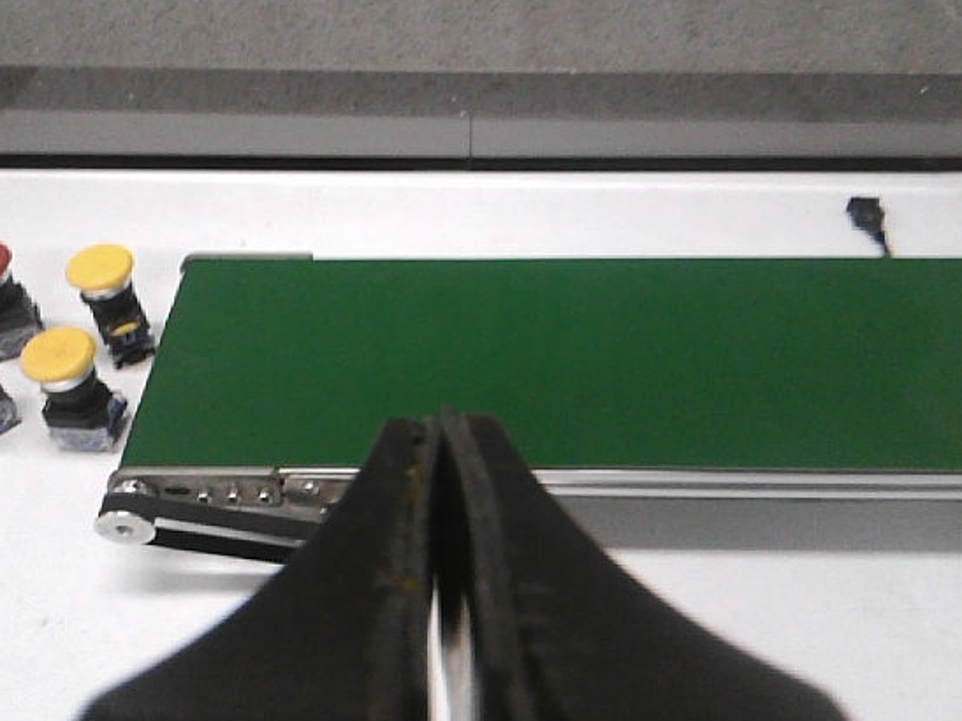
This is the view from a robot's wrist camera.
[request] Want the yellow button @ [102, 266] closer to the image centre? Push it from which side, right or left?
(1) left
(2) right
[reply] 1
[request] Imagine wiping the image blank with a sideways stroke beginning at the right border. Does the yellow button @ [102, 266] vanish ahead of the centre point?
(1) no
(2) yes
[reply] 1
